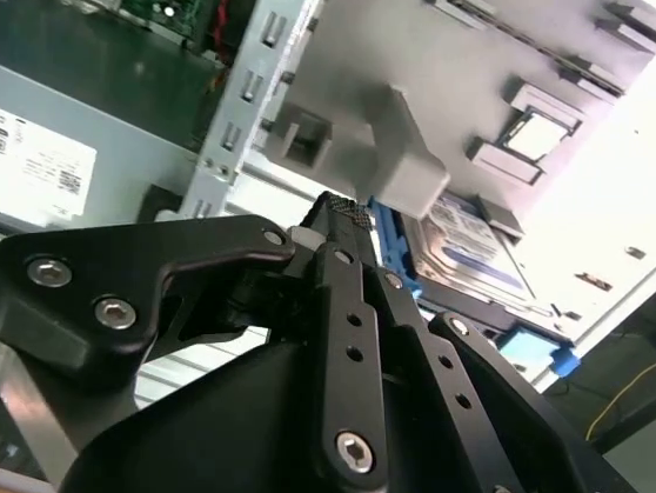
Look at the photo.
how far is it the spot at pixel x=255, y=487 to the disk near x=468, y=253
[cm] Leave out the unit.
25.2
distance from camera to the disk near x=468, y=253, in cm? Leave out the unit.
29.2
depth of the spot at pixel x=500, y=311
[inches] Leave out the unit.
10.0
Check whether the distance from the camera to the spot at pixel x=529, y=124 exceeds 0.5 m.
No
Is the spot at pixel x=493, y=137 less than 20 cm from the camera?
No
